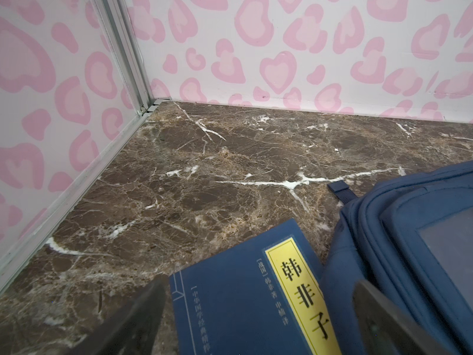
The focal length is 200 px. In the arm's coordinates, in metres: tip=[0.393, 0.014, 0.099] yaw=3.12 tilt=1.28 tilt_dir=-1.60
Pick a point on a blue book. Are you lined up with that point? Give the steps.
Blue book: pixel (249, 305)
Where the gripper would land if lowered straight down: (250, 332)
Gap right in the image ≈ 0.000 m
Gap up in the image ≈ 0.016 m
Image right, in the arm's axes = (cos(yaw), sin(yaw)) = (cos(3.12), sin(3.12)) = (-1.000, 0.022)
Image up, in the arm's axes = (-sin(yaw), cos(yaw)) = (-0.022, -1.000)
Move = gap right × image right + gap up × image up = 0.000 × (-1.000, 0.022) + 0.016 × (-0.022, -1.000) = (0.000, -0.016) m
Goal = tip + move = (0.393, 0.014) + (0.000, -0.016) = (0.393, -0.002) m
Distance to move = √(0.000² + (-0.016)²) = 0.016 m
Lined up (within 0.02 m)? 0.016 < 0.02, so yes
